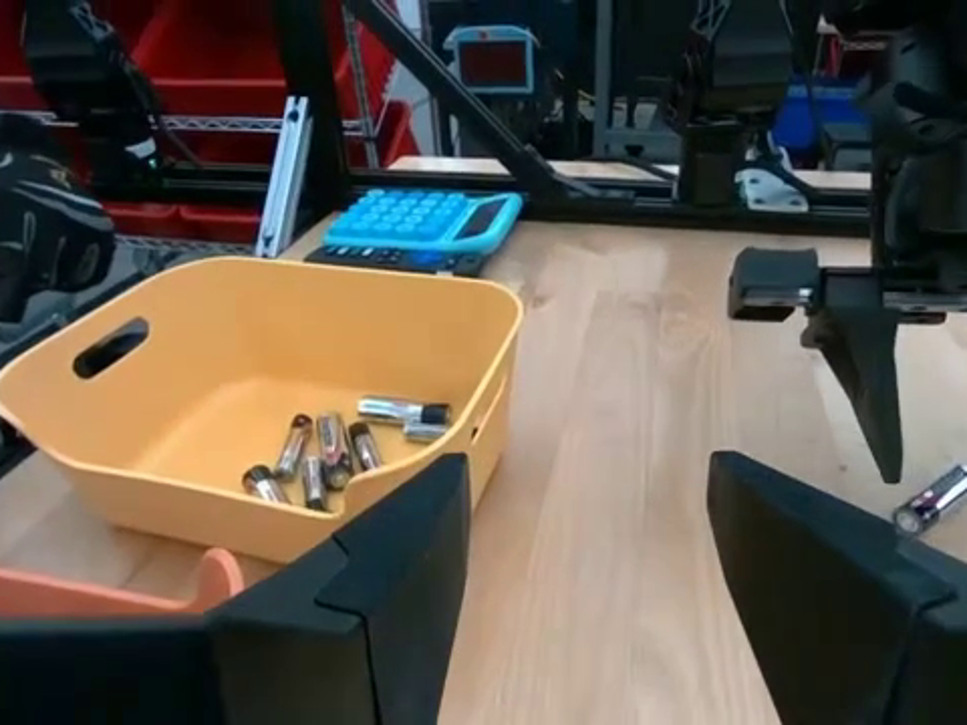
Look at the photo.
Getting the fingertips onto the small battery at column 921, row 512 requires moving 15.4 centimetres to the right, 9.8 centimetres down and 14.1 centimetres forward.
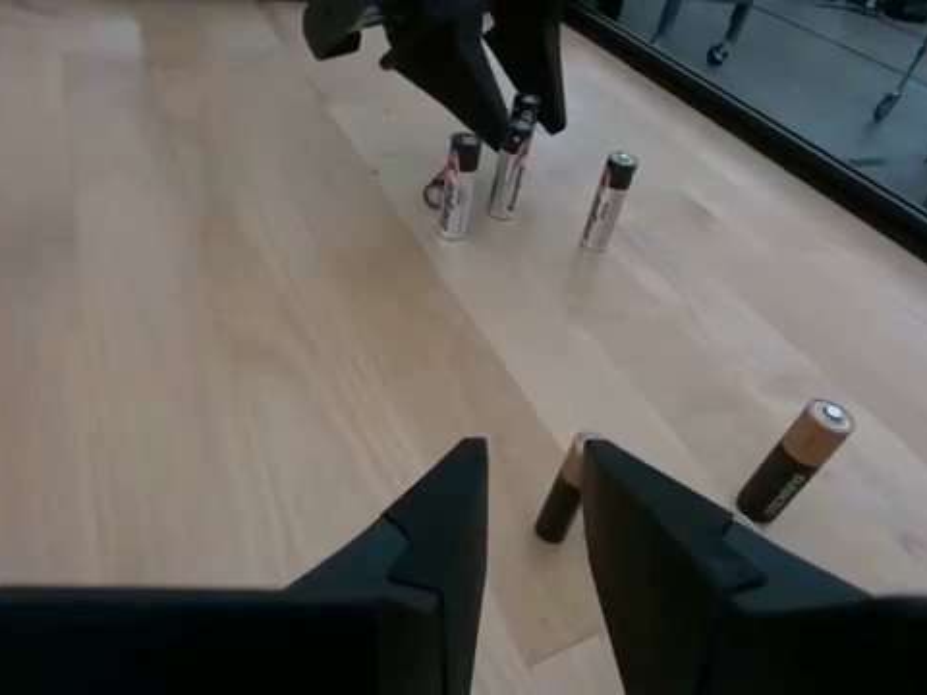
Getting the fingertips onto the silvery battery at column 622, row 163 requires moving 5.3 centimetres to the right, 3.7 centimetres up and 19.7 centimetres forward.
